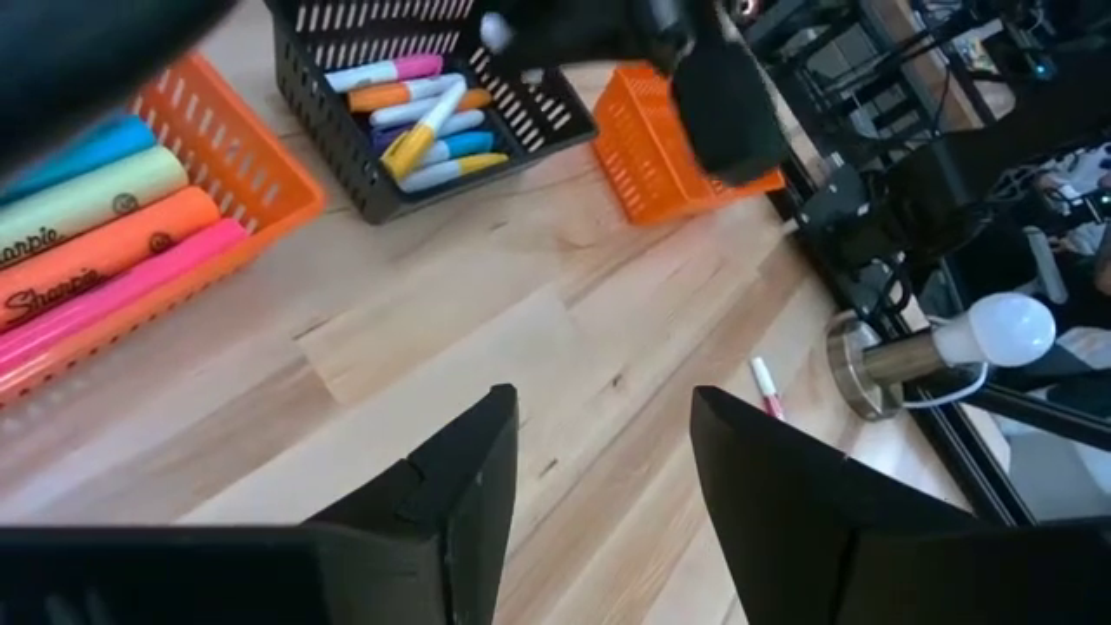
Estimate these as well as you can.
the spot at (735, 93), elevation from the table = 6.8 in
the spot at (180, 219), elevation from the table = 0.8 in
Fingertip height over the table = 6.4 in
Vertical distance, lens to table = 9.6 in
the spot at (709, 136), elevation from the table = 6.4 in
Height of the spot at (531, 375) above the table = 0.0 in
